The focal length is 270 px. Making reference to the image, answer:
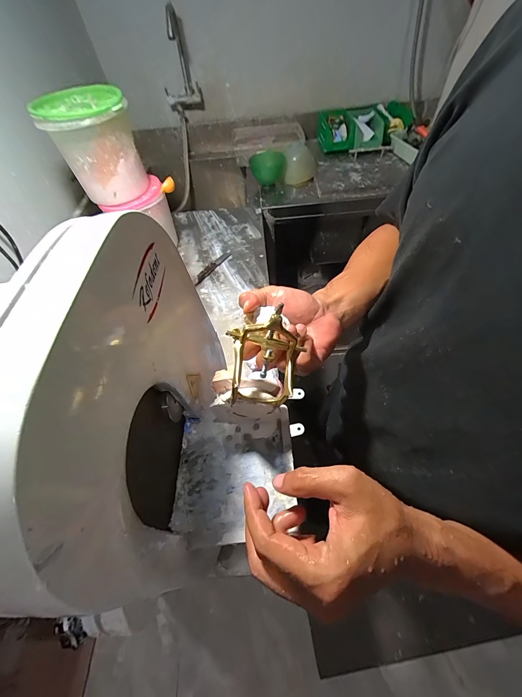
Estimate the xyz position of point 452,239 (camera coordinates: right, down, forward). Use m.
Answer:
(0.143, -0.082, 0.206)

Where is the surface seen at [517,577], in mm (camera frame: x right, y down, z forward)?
(183, 164, 196)

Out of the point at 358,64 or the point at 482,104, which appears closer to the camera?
the point at 482,104

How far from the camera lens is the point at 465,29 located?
0.800 metres

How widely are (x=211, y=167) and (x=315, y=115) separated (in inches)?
18.08

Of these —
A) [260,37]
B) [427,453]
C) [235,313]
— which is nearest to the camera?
[427,453]

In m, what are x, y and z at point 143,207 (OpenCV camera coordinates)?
(-0.269, -0.322, 0.630)

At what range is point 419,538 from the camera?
0.633 ft

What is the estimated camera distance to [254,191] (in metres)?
0.988

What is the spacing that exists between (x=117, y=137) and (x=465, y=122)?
1.983 feet

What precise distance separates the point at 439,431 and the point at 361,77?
1438mm

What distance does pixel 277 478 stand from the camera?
0.749 feet

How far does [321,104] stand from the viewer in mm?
1084

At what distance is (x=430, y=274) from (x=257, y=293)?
172 millimetres

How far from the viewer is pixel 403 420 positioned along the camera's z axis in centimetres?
27.7

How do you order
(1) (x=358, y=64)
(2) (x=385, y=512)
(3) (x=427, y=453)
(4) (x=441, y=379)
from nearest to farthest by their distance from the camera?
1. (2) (x=385, y=512)
2. (4) (x=441, y=379)
3. (3) (x=427, y=453)
4. (1) (x=358, y=64)

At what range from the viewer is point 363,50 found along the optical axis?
1009 mm

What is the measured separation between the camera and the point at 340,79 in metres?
1.045

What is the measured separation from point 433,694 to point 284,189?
1721 mm

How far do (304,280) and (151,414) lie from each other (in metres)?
1.228

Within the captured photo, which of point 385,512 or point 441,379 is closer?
point 385,512

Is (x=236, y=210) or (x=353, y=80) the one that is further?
(x=353, y=80)

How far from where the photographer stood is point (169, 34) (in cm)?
74.6
